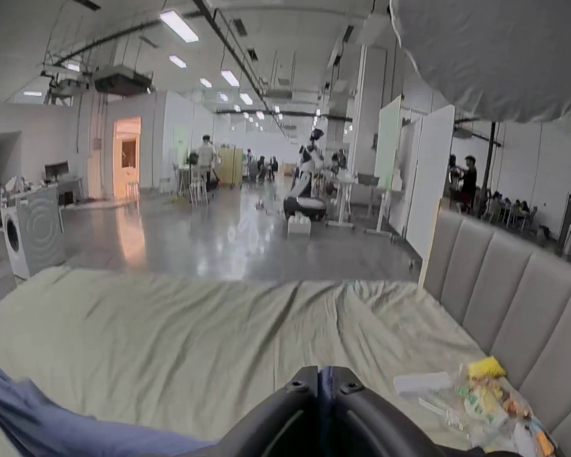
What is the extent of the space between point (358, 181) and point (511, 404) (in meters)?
3.571

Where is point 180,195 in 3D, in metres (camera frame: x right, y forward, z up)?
(-2.714, 6.148, 0.907)

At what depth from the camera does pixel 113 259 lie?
7.870ft

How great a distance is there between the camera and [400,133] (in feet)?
10.822

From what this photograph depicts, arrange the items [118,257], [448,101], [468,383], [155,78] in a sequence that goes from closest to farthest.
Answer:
[468,383]
[448,101]
[118,257]
[155,78]

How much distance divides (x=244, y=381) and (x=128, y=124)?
7.972 metres

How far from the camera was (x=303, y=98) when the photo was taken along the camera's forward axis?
692.1cm

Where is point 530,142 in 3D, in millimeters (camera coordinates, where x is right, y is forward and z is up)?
(7494, 4981, 3184)

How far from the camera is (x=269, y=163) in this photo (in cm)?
692.7

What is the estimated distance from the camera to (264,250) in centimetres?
282.5

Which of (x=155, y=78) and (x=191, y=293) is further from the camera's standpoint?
(x=155, y=78)

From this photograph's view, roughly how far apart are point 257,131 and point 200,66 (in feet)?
8.950

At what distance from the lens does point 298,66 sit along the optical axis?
6616mm

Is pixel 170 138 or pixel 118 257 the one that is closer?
pixel 118 257

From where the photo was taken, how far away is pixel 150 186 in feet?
21.052

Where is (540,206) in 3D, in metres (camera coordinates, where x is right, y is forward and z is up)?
(8.093, 5.160, 1.134)

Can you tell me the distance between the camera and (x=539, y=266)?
1.226 ft

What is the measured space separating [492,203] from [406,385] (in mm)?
9057

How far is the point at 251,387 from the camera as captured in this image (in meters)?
0.474

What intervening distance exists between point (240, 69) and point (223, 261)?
6.388 m

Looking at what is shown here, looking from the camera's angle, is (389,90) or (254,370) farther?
(389,90)

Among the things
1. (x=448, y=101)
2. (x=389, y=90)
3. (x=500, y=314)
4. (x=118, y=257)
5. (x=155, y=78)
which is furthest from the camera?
(x=155, y=78)

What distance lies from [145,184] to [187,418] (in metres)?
7.295
